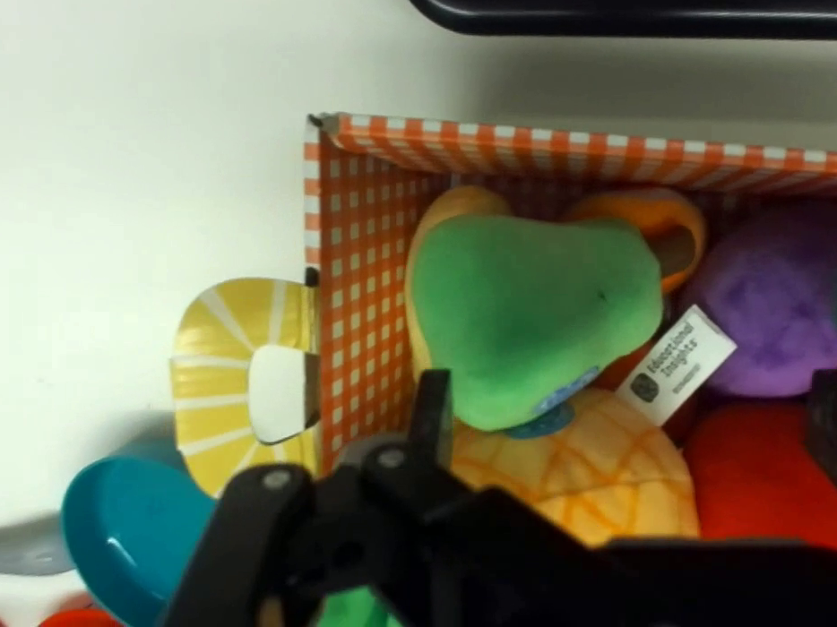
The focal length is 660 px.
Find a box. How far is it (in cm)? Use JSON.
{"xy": [366, 278], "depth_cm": 23.9}
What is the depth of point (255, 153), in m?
0.305
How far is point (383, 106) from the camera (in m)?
0.291
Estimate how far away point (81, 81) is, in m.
0.306
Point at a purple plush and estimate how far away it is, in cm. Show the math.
Pixel: (770, 296)
Opposite edges: (760, 397), (776, 207)
Size in pixels = √((776 - 760)² + (397 - 207)²) = 191 px
True size ≈ 6.8 cm
Depth = focal length · true size / size in pixels = 660 · 6.8 / 191 = 23.5 cm
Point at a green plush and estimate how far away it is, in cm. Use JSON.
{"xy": [532, 304], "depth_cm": 18.7}
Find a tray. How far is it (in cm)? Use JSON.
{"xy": [730, 22], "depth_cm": 23.5}
